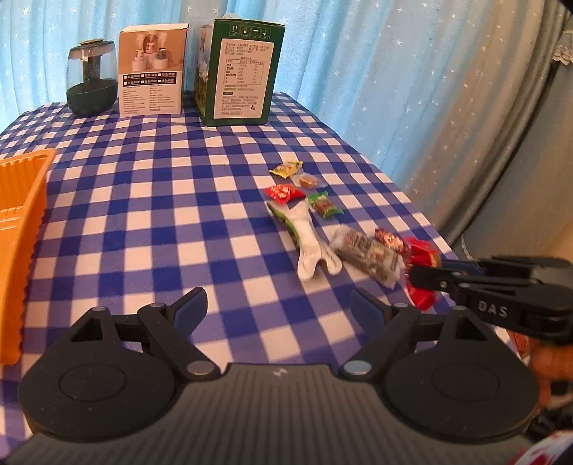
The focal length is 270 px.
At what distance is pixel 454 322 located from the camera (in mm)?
73

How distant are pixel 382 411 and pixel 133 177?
1.198 feet

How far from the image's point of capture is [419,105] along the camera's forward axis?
802 mm

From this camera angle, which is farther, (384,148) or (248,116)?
(384,148)

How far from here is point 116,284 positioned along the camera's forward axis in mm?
212

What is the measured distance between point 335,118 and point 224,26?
22.76 inches

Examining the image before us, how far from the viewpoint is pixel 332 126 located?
858 millimetres

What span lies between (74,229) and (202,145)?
9.38 inches

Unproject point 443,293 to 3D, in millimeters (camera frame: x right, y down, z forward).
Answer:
(204, 84, 280)

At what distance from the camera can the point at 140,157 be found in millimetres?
351

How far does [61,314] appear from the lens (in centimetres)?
17.1

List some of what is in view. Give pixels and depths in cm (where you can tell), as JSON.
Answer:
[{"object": "dark glass jar", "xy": [91, 84]}, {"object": "green sweet", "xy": [324, 206], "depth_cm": 33.5}, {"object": "red sweet", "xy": [285, 193], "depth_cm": 33.4}, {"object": "green box", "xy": [240, 72], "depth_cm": 40.5}, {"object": "orange tray", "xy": [22, 215]}, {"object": "clear packet", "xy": [369, 254]}]

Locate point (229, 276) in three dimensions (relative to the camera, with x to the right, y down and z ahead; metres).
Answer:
(-0.048, 0.048, 0.248)

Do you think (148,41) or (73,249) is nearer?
(73,249)

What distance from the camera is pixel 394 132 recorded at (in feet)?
2.80

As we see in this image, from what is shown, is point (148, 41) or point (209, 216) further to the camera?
point (148, 41)

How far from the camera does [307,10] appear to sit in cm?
54.9

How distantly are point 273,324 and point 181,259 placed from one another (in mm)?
110
